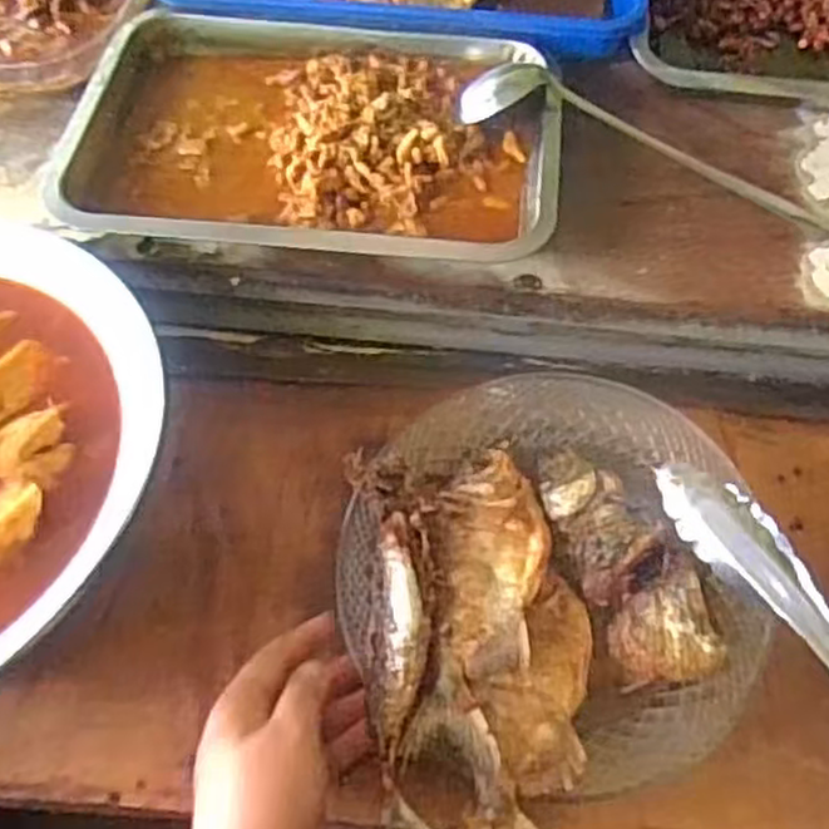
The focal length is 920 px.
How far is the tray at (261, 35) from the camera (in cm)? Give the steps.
Edge pixels: (59, 135), (560, 180)
True size ≈ 32.8 cm
Size in the image = √((560 - 59)² + (180 - 135)²) = 503 px
Depth = focal length × true size / size in the image = 920 × 32.8 / 503 = 60.0 cm
